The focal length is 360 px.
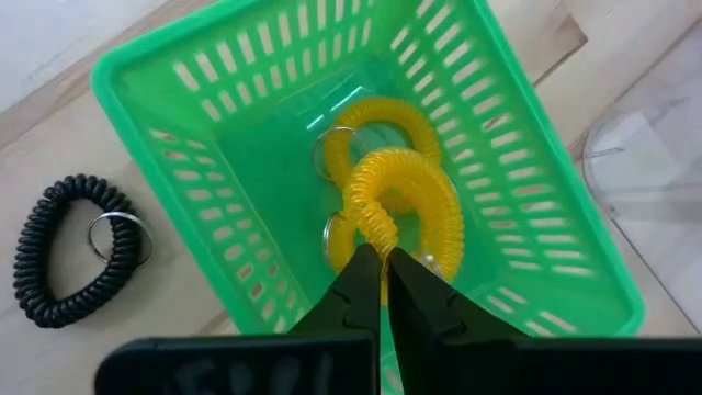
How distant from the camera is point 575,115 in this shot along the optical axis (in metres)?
0.182

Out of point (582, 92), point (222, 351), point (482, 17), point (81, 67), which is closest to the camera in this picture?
point (222, 351)

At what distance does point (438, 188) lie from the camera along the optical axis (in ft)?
0.431

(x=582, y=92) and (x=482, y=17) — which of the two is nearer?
(x=482, y=17)

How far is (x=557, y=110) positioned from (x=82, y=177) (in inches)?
8.50

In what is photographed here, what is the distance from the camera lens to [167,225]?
15.0 cm

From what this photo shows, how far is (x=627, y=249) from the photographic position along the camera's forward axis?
0.186m

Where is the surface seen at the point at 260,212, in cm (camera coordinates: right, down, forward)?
(-3.9, 0.4, 14.7)

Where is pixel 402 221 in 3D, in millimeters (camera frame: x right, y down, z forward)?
(21, 9, 159)

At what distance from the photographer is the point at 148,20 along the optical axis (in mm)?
144

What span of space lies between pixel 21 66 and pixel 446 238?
0.575 ft

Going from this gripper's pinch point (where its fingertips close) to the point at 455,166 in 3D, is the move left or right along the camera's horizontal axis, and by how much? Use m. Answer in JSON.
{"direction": "right", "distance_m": 0.036}

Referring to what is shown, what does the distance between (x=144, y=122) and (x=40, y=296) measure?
0.300 feet

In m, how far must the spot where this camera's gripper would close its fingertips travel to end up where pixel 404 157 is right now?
0.040

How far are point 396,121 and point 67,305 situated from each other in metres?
0.151

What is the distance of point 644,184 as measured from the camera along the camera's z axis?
0.622 ft

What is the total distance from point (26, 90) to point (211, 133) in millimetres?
73

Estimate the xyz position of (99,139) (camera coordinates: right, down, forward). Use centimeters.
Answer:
(-10.3, -2.5, 14.2)

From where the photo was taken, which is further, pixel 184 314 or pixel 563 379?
pixel 184 314

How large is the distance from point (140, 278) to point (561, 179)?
167 millimetres

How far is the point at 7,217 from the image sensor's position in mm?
138

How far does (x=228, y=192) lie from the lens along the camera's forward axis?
13.3 cm

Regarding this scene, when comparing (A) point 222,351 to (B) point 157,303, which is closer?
(A) point 222,351

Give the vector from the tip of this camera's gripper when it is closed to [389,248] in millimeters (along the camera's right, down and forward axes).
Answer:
(0, -5, -5)

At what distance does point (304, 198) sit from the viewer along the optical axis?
151 millimetres

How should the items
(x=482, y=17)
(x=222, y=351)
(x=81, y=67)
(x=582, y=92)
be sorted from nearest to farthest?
(x=222, y=351) → (x=482, y=17) → (x=81, y=67) → (x=582, y=92)

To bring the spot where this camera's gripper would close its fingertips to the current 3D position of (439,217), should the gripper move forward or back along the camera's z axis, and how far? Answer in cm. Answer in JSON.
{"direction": "forward", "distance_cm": 2.2}
